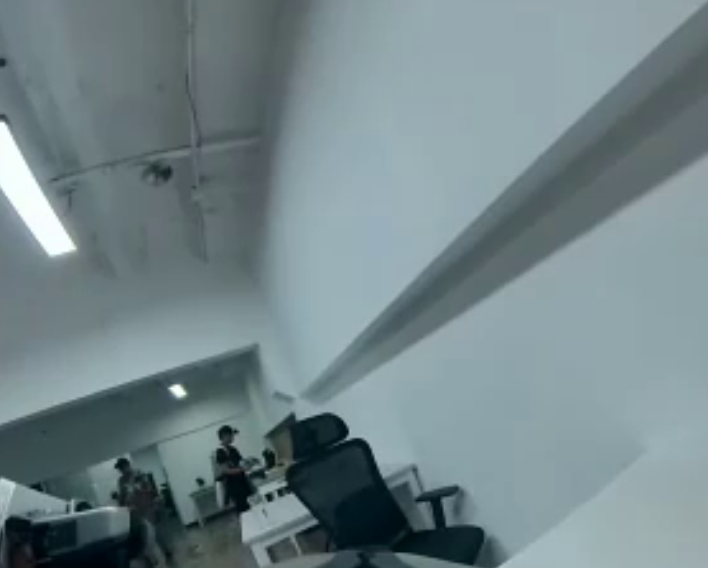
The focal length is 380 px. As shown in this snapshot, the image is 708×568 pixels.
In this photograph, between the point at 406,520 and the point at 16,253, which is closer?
the point at 406,520

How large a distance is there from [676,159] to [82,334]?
4.22 meters

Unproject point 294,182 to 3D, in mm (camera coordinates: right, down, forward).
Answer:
(-345, -597, 2249)

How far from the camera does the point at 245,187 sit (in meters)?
3.17

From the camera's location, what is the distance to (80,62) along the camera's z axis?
6.089 feet

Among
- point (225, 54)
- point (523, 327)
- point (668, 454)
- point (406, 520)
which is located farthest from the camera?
point (225, 54)

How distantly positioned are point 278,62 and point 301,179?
26.89 inches

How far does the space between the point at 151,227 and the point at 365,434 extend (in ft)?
8.58

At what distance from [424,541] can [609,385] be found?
115.8cm

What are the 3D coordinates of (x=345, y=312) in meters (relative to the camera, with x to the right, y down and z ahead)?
(-0.045, 0.139, 1.946)

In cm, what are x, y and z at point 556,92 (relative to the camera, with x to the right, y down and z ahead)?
(40.1, -40.3, 71.6)

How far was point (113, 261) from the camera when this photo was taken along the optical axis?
3.37 meters

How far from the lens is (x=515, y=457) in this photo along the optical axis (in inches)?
48.35

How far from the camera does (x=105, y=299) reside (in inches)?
135.90

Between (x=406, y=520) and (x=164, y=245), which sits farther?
(x=164, y=245)

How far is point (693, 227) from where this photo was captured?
64.1 centimetres

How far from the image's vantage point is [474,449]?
144.0 centimetres

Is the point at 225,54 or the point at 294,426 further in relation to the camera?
the point at 225,54

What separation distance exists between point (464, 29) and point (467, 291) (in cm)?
82.0

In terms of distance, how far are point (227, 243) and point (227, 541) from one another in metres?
3.57

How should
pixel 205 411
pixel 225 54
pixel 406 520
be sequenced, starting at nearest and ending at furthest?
pixel 406 520 → pixel 225 54 → pixel 205 411

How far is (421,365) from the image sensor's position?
1.72m

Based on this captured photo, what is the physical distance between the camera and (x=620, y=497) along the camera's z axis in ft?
1.99
